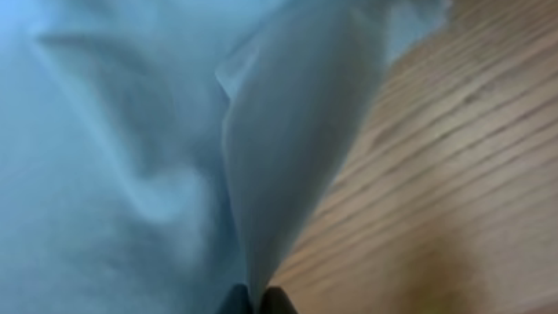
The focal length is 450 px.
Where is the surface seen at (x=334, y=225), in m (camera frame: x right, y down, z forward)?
(0.031, 0.039, 0.261)

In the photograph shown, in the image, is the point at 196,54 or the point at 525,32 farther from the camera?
the point at 196,54

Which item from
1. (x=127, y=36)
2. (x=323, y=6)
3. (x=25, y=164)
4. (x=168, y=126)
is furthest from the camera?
(x=25, y=164)

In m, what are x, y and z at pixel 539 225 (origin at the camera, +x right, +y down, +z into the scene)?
(0.139, 0.036, 0.246)

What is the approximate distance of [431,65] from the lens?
0.661 ft

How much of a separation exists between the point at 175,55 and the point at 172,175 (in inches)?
2.71

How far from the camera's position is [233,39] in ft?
0.67

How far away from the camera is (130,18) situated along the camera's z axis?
0.680ft

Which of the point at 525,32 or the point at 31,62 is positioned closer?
the point at 525,32

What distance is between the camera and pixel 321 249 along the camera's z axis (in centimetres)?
27.4

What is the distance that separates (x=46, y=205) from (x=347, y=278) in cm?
19.8

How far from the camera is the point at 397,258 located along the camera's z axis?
27.1cm

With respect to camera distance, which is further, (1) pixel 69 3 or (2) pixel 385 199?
(2) pixel 385 199

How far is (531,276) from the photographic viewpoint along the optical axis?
0.27 metres

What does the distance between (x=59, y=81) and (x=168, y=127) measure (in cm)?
6.1

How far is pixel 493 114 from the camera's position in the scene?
0.21 meters

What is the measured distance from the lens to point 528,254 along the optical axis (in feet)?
0.85

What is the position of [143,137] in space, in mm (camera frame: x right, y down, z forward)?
(-74, -11, 239)

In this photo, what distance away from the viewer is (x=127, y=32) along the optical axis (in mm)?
212

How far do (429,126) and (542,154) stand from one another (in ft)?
0.18

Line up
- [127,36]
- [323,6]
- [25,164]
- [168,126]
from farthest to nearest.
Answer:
[25,164]
[168,126]
[127,36]
[323,6]

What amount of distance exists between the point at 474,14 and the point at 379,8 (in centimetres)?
4.0

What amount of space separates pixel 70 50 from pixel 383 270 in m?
0.22
